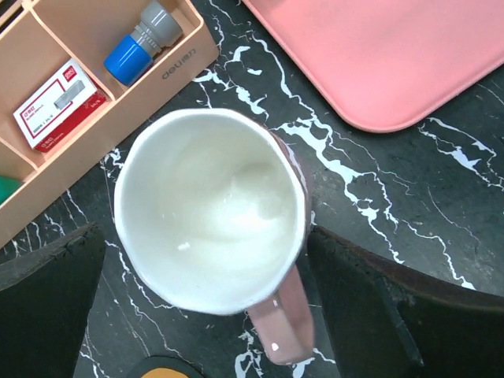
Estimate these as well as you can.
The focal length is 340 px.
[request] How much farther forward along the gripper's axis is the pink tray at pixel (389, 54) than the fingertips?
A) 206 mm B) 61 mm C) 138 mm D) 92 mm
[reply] C) 138 mm
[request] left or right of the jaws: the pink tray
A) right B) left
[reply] A) right
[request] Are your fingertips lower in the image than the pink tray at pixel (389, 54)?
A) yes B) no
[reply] A) yes
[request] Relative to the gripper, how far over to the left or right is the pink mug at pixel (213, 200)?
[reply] Right: 4 mm
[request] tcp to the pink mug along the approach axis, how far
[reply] 23 mm
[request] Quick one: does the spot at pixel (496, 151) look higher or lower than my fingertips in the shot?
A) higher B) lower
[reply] A) higher
